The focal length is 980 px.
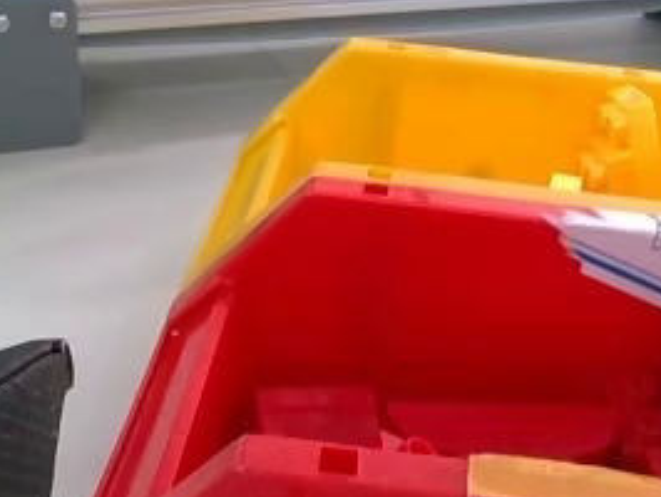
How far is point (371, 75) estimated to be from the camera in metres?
0.36

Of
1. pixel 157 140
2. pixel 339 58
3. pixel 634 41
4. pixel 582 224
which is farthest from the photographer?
pixel 634 41

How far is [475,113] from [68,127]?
188 millimetres

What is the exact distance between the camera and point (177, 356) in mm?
263

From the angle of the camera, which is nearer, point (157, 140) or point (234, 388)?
point (234, 388)

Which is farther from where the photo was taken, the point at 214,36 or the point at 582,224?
the point at 214,36

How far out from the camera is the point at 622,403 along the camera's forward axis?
0.840ft

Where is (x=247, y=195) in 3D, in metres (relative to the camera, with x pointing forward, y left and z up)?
(0.333, 0.028, 0.018)

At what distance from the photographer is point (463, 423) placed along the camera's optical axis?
0.794 feet

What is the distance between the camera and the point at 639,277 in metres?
0.25

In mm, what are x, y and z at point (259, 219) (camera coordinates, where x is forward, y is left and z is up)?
(266, 19, 7)

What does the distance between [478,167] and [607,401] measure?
13.5 cm

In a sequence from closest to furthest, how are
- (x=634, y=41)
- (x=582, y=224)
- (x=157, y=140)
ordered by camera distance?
1. (x=582, y=224)
2. (x=157, y=140)
3. (x=634, y=41)

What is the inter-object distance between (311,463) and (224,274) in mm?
108

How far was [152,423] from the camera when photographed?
237 mm

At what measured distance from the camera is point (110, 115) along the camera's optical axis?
47.8 centimetres

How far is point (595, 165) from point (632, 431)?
0.405ft

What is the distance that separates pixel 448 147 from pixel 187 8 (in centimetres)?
15.1

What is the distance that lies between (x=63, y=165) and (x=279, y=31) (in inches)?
5.03

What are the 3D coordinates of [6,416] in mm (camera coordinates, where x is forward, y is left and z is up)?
(83, 28, -14)

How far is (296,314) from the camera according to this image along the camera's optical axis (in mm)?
270

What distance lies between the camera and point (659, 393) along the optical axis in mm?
258

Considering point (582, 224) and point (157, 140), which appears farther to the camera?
point (157, 140)
